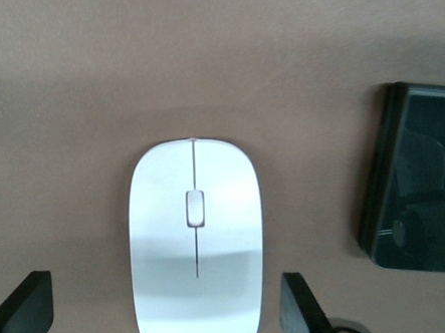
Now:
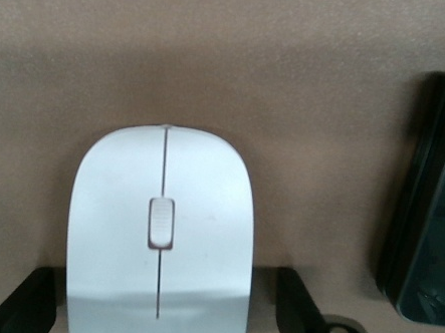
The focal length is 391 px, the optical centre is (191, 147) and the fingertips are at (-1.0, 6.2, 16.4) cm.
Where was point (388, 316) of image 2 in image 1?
[371, 270]
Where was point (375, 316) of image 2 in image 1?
[361, 270]
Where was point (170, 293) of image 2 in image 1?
[205, 257]
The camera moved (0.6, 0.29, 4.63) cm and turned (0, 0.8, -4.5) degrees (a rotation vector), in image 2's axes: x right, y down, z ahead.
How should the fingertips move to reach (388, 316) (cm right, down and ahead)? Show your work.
Same point in image 1: (371, 270)
Lens distortion: small
Corrected for the turn = (371, 270) rotated by (0, -0.8, 4.5) degrees = (354, 283)
Disparity in x = 354 − 388 = -34 px
Pixels from centre = 354 − 191 = 163 px
Depth = (focal length × move right − pixels from centre × move ahead) ÷ disparity = (391 × 0.6 − 163 × 4.63) ÷ (-34) = (234.6 − 754.69) ÷ (-34) = -520.09 ÷ (-34) = 15.3 cm
Right of the camera = (x − centre x) × depth ÷ focal length = (388 − 191) × 15.3 ÷ 391 = 7.7 cm
Down from the camera = (y − centre y) × depth ÷ focal length = (316 − 147) × 15.3 ÷ 391 = 6.6 cm
Offset = (right, down, depth) − fingertips = (7.7, 6.6, 15.3) − (-1.0, 6.2, 16.4) = (8.7, 0.4, -1.1) cm
Between the fingers? no
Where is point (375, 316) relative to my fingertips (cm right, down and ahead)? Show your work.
Same point in image 1: (361, 270)
Lens distortion: small
Corrected for the turn = (361, 270) rotated by (0, -0.8, 4.5) degrees = (344, 282)
Disparity in y = 282 − 316 = -34 px
Pixels from centre = 282 − 147 = 135 px
Depth = (focal length × move down − pixels from centre × move ahead) ÷ disparity = (391 × 0.29 − 135 × 4.63) ÷ (-34) = (113.39 − 625.05) ÷ (-34) = -511.66 ÷ (-34) = 15.0 cm
Right of the camera = (x − centre x) × depth ÷ focal length = (375 − 191) × 15.0 ÷ 391 = 7.1 cm
Down from the camera = (y − centre y) × depth ÷ focal length = (316 − 147) × 15.0 ÷ 391 = 6.5 cm
Offset = (right, down, depth) − fingertips = (7.1, 6.5, 15.0) − (-1.0, 6.2, 16.4) = (8.1, 0.3, -1.4) cm
Between the fingers? no
